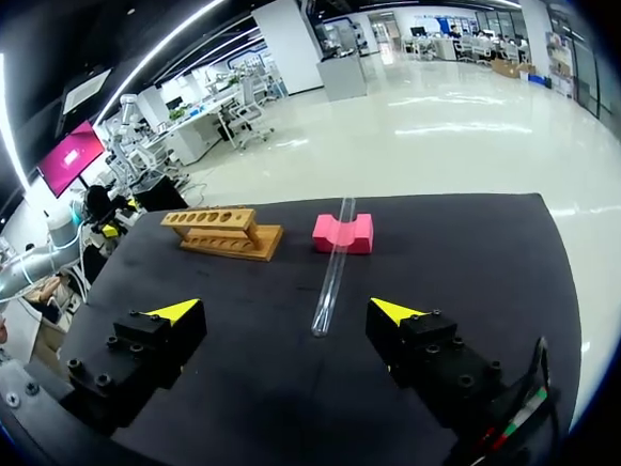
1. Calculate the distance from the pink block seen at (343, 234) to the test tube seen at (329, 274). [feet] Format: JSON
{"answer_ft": 0.2}
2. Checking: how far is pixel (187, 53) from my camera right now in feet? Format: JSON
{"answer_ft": 12.7}
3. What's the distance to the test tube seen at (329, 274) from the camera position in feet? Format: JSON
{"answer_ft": 1.0}
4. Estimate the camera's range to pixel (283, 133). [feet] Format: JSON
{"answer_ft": 9.8}
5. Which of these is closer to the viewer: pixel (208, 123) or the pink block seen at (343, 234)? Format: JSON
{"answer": "pink block seen at (343, 234)"}
